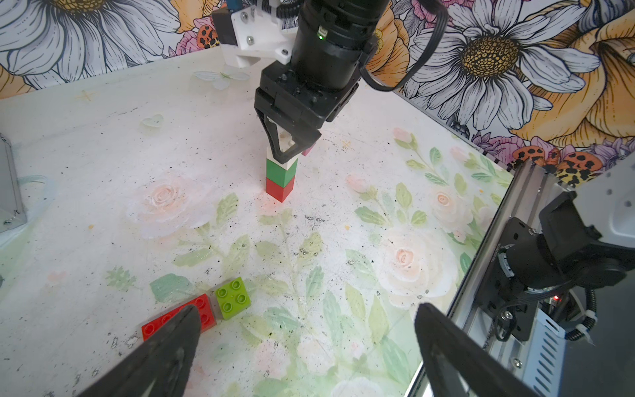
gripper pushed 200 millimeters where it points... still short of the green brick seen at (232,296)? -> Nope.
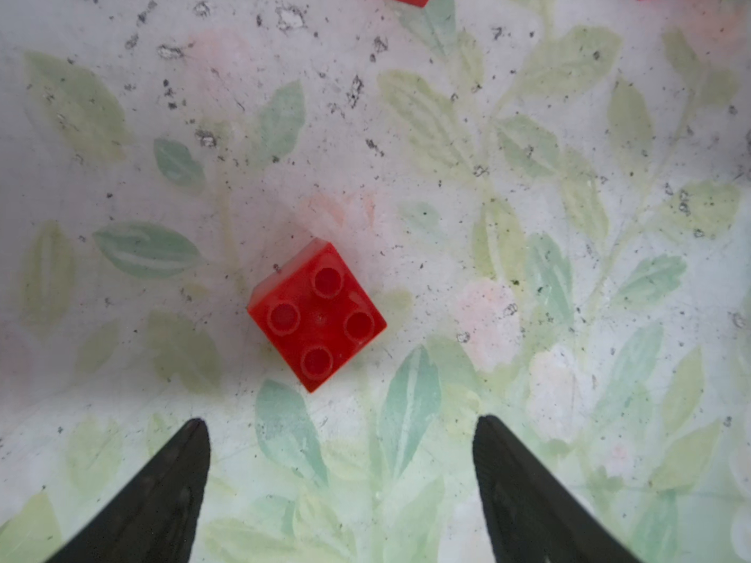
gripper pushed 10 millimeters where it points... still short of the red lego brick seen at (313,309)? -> Yep.
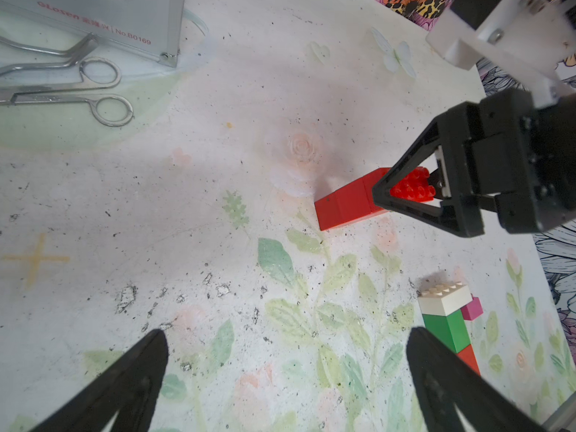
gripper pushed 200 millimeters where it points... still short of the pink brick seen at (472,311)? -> Nope.
